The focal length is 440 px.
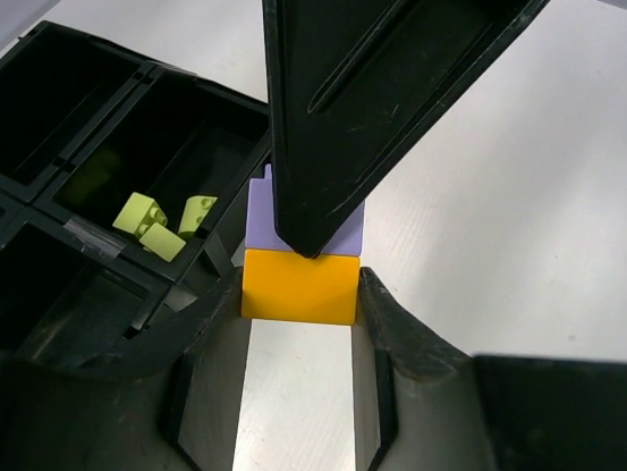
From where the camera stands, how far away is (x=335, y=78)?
103 mm

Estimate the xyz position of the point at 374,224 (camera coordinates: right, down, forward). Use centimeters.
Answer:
(5.0, -0.9, 36.1)

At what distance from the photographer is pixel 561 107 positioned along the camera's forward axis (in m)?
0.407

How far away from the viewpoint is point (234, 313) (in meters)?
0.115

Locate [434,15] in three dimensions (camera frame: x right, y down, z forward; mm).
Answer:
(28, -50, 99)

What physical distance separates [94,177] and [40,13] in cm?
32.8

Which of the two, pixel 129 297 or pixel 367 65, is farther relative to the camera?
pixel 129 297

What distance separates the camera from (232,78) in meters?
0.433

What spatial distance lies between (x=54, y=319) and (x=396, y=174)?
0.295 metres

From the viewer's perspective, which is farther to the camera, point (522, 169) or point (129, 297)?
point (522, 169)

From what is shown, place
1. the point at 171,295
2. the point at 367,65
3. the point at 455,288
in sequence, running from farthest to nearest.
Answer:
1. the point at 455,288
2. the point at 171,295
3. the point at 367,65

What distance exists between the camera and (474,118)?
404 millimetres

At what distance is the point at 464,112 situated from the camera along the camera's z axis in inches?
16.02

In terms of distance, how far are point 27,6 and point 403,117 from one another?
583 mm

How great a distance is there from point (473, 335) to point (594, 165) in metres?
0.194

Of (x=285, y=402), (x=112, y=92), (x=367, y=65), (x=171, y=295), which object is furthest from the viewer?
(x=112, y=92)

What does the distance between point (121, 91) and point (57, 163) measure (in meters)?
0.071

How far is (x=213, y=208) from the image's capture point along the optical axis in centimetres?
28.2

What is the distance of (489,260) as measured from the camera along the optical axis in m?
0.346

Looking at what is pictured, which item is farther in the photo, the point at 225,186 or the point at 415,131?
the point at 225,186

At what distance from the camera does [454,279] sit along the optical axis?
1.116ft

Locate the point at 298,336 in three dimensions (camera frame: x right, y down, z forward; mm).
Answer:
(-11, 73, 325)
